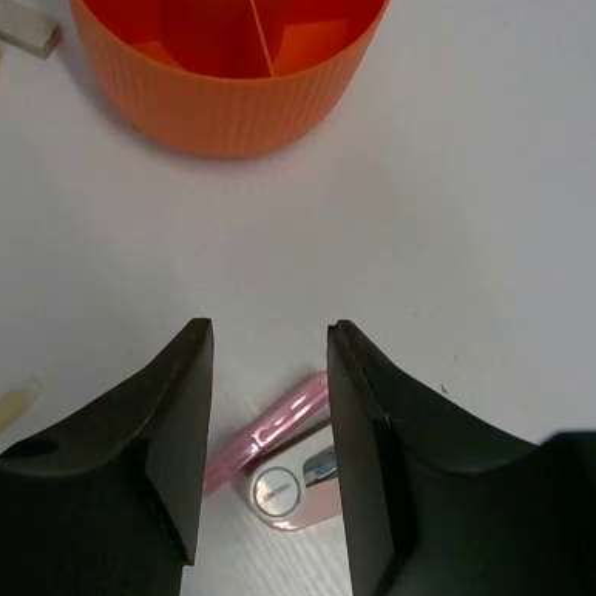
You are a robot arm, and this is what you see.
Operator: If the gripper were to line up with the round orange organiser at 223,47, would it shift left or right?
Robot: left
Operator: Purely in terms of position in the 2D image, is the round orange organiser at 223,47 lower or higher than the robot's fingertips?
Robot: higher
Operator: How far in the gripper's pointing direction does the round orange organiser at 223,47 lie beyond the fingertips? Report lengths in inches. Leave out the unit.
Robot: 7.3
